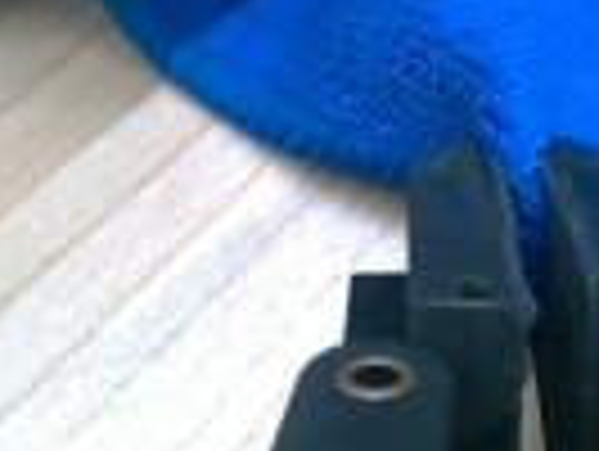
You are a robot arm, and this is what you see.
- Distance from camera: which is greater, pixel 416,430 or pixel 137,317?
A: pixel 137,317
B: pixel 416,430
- A
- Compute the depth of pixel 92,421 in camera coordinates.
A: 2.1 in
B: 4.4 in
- B
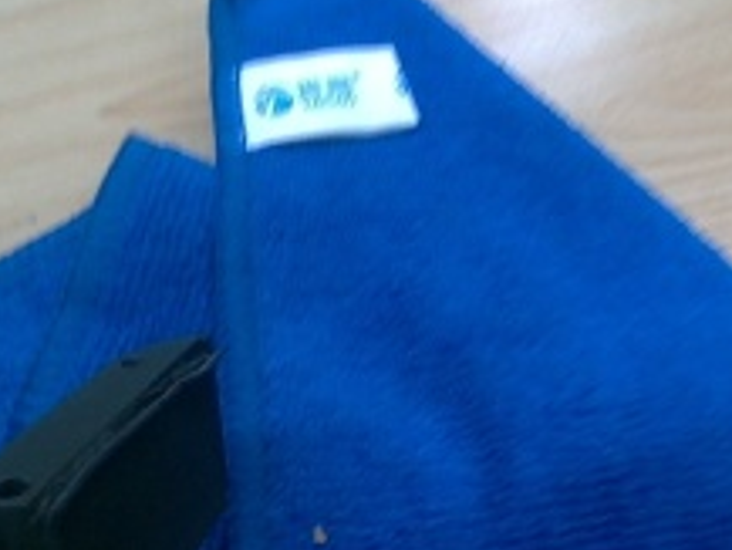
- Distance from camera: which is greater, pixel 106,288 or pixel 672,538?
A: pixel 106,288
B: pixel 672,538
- A
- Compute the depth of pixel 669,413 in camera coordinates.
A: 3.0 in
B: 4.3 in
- B
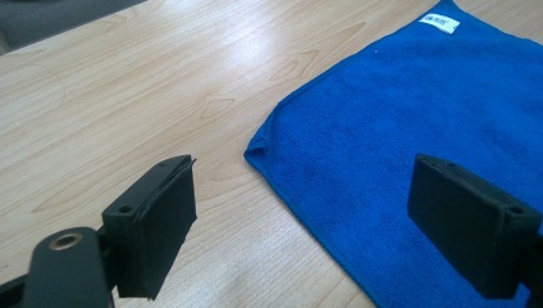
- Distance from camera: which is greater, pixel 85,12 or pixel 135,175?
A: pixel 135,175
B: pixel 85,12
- B
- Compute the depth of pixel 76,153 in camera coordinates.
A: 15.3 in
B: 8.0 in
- B
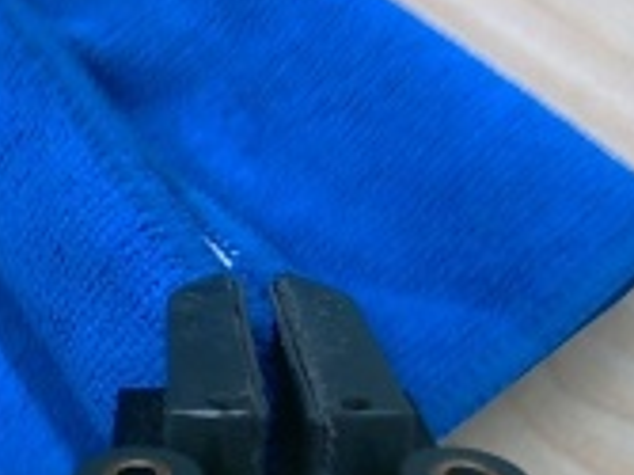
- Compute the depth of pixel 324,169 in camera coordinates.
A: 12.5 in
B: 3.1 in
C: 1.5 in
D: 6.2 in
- D
